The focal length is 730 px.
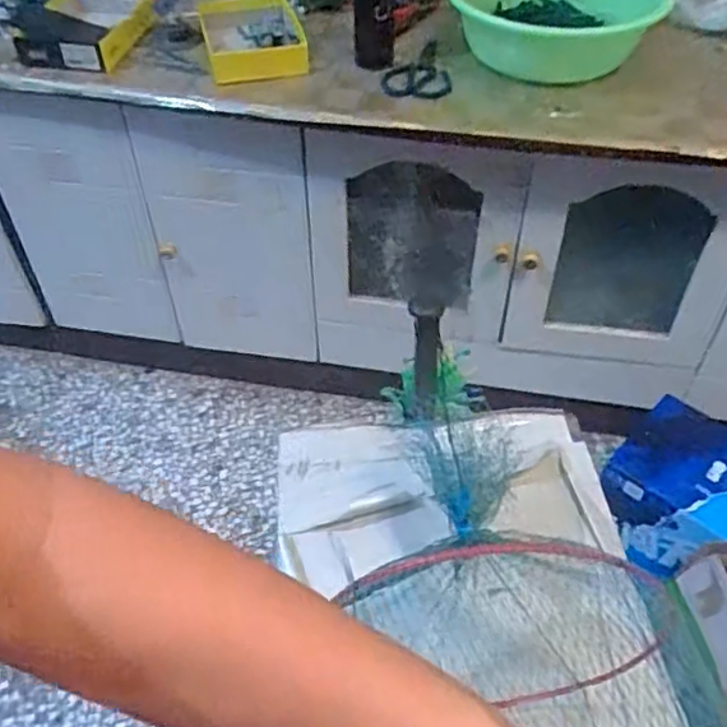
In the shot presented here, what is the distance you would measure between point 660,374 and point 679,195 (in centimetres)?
41.1

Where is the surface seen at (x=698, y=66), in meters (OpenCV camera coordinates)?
(0.526, -0.468, 1.137)

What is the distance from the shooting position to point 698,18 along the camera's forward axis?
3.824 feet

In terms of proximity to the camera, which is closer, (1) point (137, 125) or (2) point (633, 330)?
(1) point (137, 125)

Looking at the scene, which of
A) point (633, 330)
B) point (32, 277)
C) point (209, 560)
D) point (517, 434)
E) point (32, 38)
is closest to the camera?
point (209, 560)

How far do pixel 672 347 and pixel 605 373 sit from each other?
13.4cm

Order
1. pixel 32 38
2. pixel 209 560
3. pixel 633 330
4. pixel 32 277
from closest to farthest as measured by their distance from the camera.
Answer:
pixel 209 560 < pixel 32 38 < pixel 633 330 < pixel 32 277

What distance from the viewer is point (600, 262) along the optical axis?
1204 mm

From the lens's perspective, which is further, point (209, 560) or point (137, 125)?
point (137, 125)

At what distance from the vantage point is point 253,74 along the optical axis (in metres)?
1.067

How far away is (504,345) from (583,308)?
6.52 inches

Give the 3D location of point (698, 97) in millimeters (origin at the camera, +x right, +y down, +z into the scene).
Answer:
(494, -394, 1069)

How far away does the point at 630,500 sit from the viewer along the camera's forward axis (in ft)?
3.850

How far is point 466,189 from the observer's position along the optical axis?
112.8 centimetres

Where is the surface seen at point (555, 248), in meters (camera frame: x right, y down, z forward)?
(0.313, -0.190, 1.190)

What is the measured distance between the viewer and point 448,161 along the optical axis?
1084 mm

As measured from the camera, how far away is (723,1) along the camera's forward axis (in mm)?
1151

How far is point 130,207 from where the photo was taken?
4.270 ft

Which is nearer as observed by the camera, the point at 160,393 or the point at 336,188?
the point at 336,188

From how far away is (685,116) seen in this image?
3.420ft

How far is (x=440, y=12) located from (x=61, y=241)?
81.9cm

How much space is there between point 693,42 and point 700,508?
74.9cm

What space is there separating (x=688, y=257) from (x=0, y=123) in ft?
3.726
